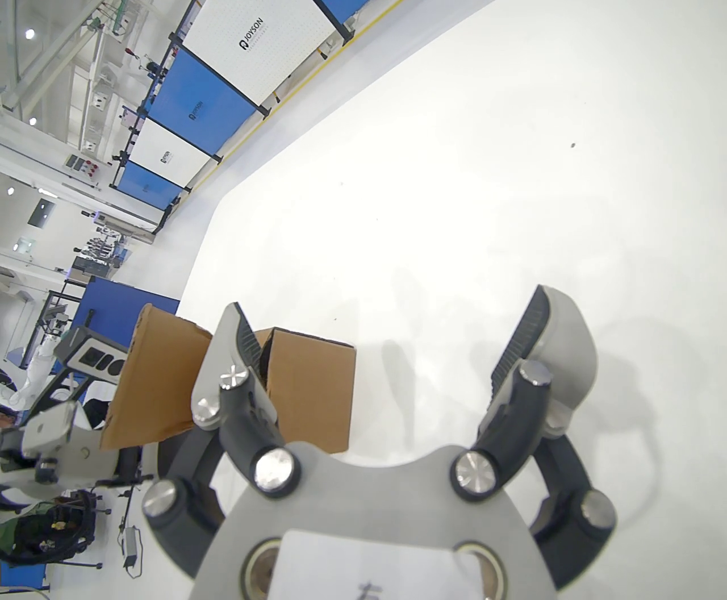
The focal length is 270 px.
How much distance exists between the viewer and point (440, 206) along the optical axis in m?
0.241

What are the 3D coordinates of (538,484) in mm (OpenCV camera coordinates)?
(82, 97, 135)

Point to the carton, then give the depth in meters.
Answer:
[309, 391], 0.195 meters

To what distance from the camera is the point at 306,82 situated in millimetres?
2991

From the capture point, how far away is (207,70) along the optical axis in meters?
3.016

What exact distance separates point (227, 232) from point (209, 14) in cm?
348.0

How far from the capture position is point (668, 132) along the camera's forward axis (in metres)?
0.151

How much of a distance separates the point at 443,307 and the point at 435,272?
3.0 cm

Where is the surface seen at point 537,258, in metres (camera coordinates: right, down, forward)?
(0.104, -0.021, 0.175)

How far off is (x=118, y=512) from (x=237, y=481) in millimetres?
3559

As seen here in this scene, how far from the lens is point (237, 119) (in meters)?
3.675

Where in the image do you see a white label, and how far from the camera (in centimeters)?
(369,562), 4.4 centimeters

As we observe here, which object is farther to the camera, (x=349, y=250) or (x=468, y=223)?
(x=349, y=250)

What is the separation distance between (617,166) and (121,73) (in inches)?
245.01

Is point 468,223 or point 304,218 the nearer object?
point 468,223

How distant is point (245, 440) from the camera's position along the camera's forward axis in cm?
6.4

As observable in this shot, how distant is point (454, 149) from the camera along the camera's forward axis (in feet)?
0.841

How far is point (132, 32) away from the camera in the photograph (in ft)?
11.080

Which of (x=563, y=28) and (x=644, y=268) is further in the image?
(x=563, y=28)
